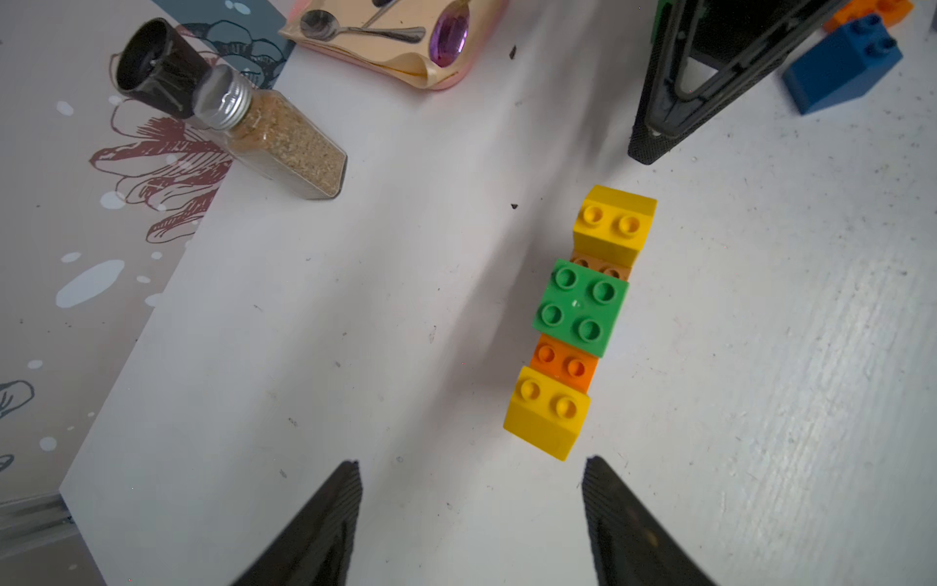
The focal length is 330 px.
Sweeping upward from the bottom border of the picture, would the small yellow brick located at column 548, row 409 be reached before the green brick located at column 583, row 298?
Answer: yes
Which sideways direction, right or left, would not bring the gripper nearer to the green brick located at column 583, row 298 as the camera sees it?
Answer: left
